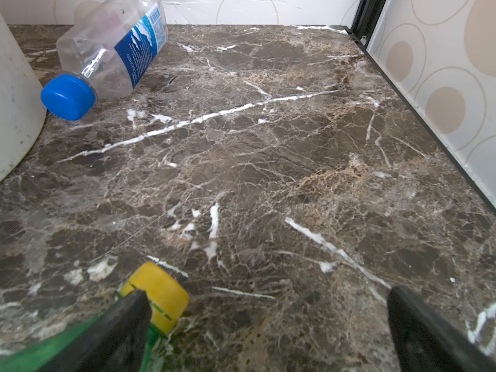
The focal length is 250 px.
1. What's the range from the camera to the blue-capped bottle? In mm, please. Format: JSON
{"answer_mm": 209}
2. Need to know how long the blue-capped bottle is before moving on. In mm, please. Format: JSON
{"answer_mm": 151}
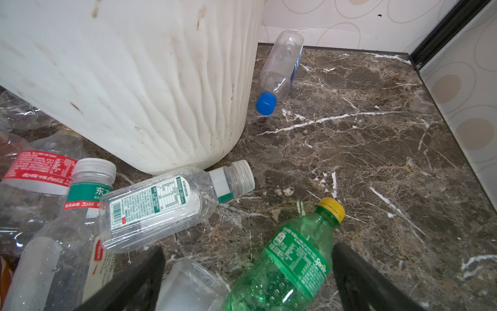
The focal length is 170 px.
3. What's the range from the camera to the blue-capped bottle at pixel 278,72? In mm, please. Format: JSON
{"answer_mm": 276}
